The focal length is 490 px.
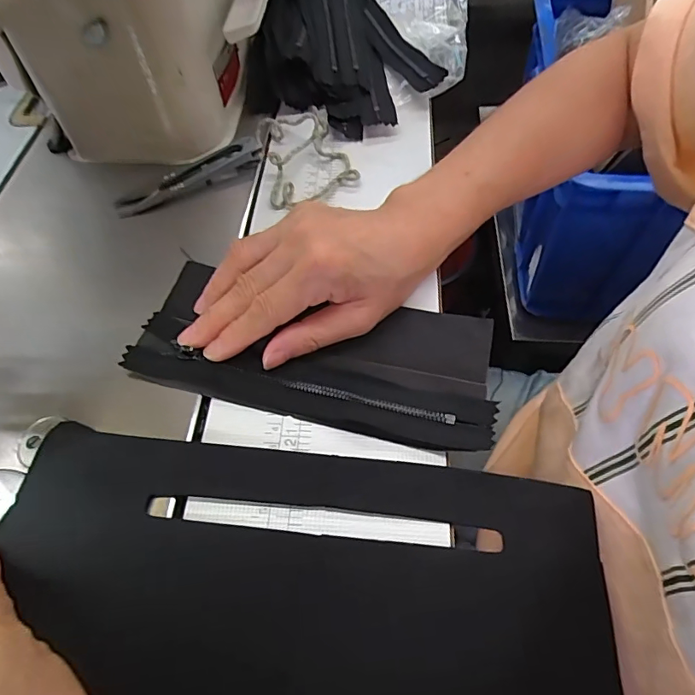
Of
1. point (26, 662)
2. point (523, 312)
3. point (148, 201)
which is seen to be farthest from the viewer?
point (523, 312)

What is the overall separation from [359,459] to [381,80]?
0.306 meters

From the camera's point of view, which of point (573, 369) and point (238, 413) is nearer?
point (238, 413)

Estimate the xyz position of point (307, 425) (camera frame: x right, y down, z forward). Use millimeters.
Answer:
(-20, 39, 242)

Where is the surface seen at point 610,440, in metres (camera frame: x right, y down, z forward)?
(0.123, 0.044, 0.228)

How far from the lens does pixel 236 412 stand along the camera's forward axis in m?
0.248

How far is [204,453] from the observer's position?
0.752ft

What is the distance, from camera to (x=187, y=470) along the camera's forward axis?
226 mm

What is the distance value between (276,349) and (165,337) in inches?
2.62

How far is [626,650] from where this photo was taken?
0.227 metres

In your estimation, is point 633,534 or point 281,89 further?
point 281,89

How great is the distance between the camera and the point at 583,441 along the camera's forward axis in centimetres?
24.3

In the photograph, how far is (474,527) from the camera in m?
0.215

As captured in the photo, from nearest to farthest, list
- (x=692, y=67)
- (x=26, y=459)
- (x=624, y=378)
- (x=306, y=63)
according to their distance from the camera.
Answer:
(x=624, y=378) < (x=26, y=459) < (x=692, y=67) < (x=306, y=63)

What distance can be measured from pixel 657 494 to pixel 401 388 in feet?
0.381

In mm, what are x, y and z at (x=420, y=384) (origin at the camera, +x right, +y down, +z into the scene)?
(37, 19, 246)

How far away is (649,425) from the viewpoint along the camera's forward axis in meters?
0.202

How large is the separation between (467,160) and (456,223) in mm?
45

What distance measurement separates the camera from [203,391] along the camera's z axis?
0.827 feet

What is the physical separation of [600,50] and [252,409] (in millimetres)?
317

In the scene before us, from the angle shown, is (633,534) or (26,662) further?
(633,534)

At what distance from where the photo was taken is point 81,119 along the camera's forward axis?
329 millimetres

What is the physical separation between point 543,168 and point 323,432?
0.211 metres
